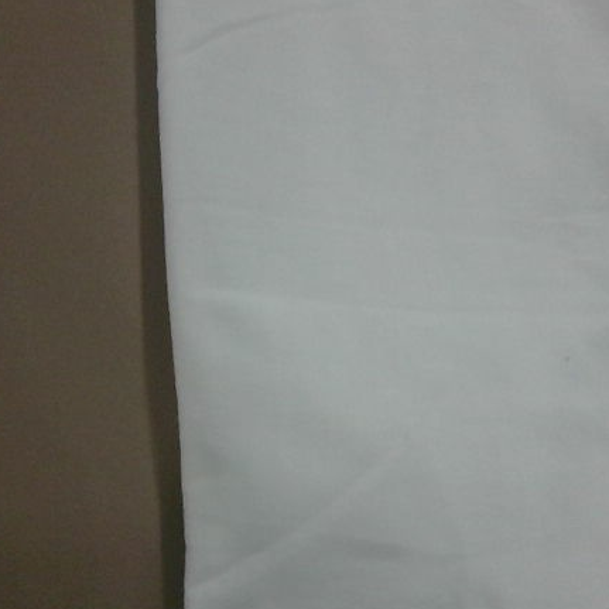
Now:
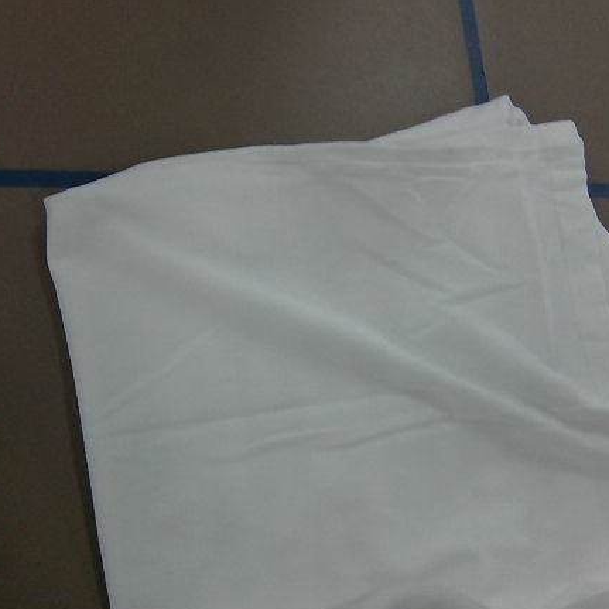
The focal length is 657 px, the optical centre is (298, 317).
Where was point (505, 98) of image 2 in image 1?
out of view
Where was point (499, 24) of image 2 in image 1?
out of view
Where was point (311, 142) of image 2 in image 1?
out of view
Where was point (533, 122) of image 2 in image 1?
out of view
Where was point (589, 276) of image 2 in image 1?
out of view
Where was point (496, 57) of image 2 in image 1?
out of view
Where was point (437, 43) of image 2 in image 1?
out of view
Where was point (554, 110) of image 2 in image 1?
out of view
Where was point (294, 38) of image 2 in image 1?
out of view
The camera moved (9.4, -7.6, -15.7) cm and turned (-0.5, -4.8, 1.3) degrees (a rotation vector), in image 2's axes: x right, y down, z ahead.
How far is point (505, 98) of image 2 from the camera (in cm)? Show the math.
Same point in image 1: out of view, so can't triangulate
Estimated depth ~ 42.1 cm
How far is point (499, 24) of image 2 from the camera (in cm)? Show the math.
Same point in image 1: out of view, so can't triangulate
Estimated depth ~ 44.3 cm
